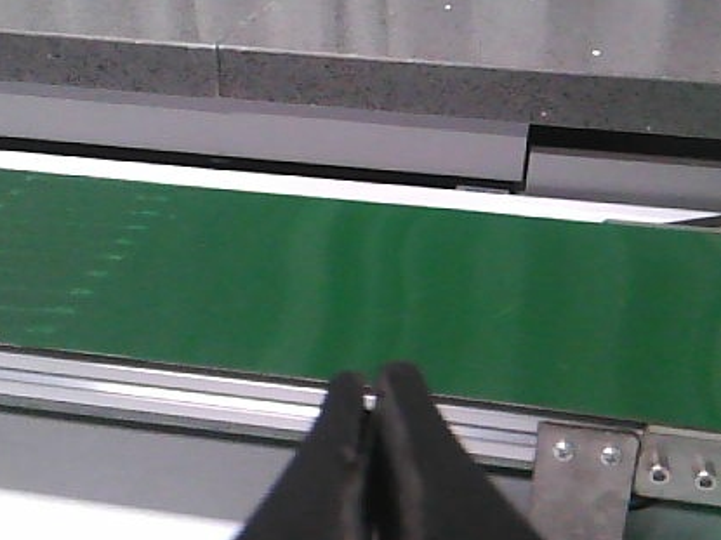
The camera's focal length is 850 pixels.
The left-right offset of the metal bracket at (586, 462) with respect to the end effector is 71 mm to the right.
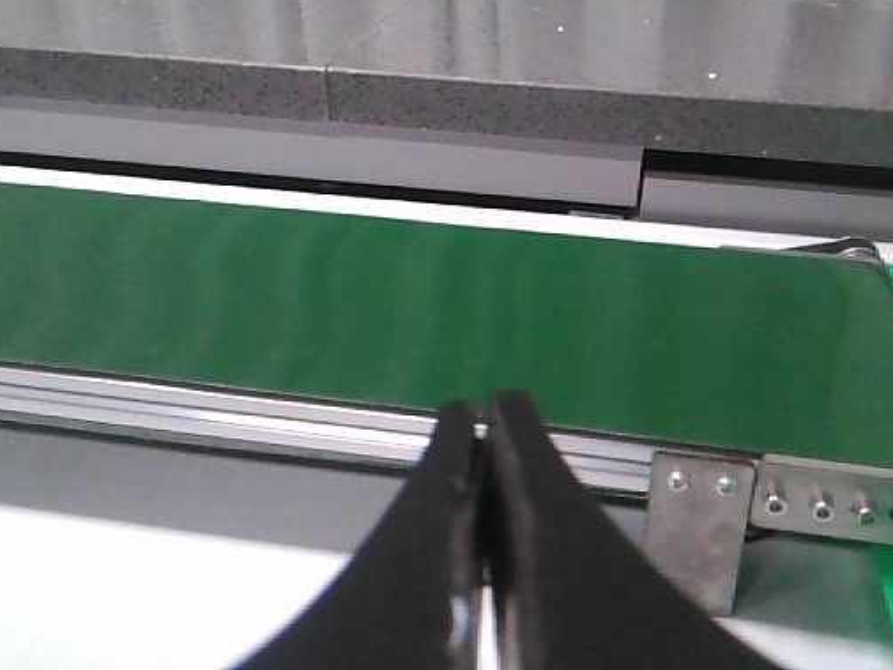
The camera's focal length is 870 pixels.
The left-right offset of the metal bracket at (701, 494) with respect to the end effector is 71 mm to the right.
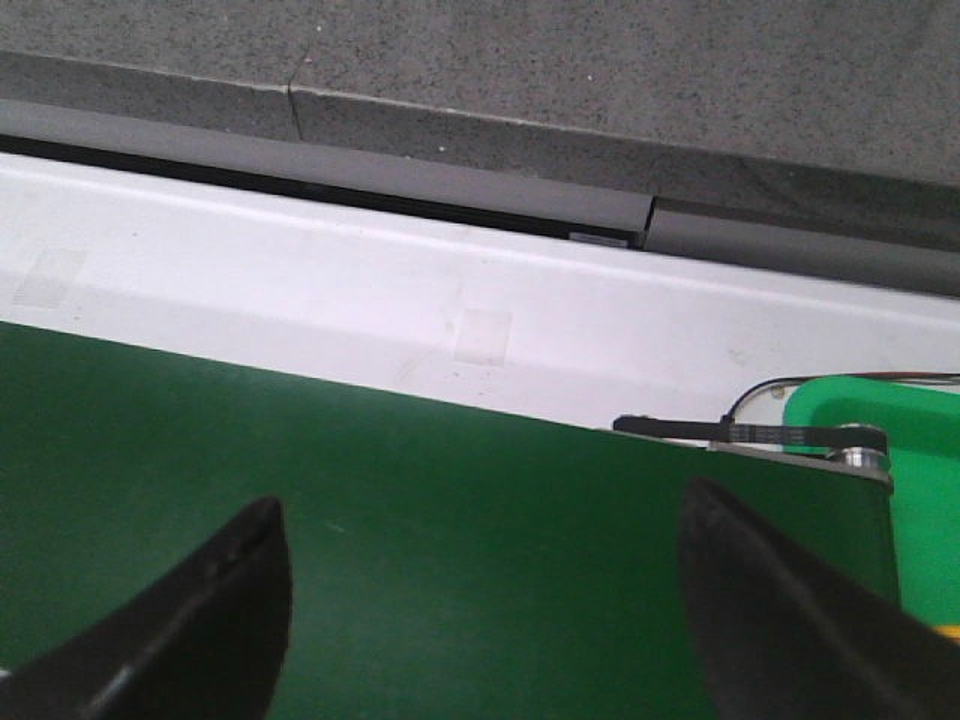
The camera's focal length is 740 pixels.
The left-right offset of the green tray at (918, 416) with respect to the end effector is 222 mm to the right.
